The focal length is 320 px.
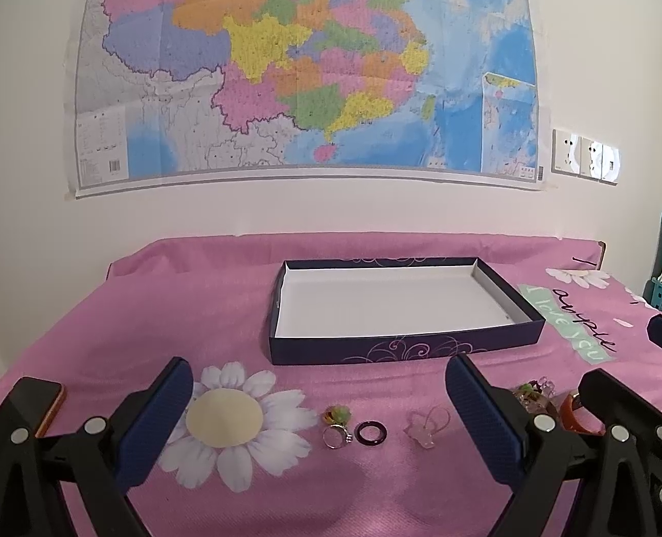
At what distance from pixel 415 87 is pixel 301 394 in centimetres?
47.5

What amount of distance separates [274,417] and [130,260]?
44.1cm

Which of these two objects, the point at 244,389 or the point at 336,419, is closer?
the point at 336,419

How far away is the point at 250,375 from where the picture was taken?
0.875 feet

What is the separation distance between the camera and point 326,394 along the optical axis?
25.1 centimetres

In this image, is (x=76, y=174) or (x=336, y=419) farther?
(x=76, y=174)

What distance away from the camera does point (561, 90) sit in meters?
0.43

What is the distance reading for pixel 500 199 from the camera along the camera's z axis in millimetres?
521

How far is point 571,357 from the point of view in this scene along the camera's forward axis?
10.50 inches

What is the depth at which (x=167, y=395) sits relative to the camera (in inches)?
3.16

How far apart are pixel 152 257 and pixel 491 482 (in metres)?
0.58

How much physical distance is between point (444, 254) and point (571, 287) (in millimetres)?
242

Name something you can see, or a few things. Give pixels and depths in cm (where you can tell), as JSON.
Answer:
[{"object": "dark blue shallow box", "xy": [406, 348], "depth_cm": 28.4}, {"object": "black ring", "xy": [371, 435]}, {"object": "phone", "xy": [38, 407]}, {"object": "pale pink ring", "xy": [426, 425]}]

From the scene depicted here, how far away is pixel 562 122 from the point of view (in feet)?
1.50

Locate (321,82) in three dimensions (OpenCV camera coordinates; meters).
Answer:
(-0.012, -0.293, 0.433)

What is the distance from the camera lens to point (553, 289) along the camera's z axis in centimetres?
39.6

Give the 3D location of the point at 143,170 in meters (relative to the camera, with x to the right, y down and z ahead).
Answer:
(-0.331, -0.175, 0.469)

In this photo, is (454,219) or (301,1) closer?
(301,1)
